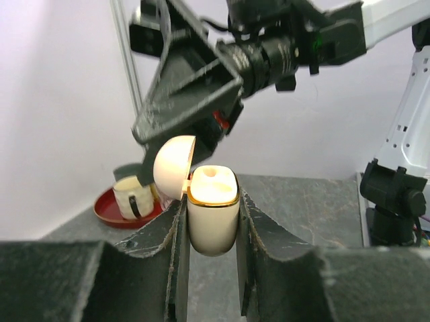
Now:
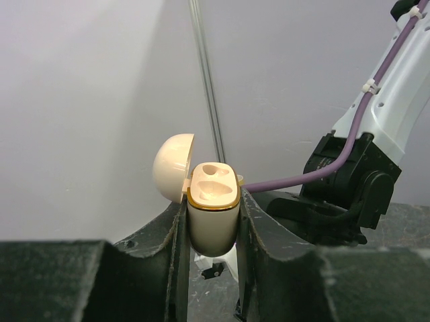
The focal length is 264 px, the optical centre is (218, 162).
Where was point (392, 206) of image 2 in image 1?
[312, 182]
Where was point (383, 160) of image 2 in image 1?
moved
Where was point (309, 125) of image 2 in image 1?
hidden
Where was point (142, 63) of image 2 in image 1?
[39, 23]
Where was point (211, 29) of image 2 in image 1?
out of view
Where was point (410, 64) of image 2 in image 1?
moved
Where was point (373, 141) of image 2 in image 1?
moved
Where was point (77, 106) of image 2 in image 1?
out of view
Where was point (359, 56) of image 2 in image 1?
hidden
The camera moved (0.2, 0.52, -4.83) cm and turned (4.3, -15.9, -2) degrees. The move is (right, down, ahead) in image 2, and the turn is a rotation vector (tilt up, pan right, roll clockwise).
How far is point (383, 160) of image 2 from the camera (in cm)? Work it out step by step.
In image 1: it moved, so can't triangulate
Depth by eye ≈ 25.4 cm
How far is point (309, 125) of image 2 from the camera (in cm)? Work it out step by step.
In image 1: hidden, so can't triangulate
Depth by eye ≈ 83.0 cm
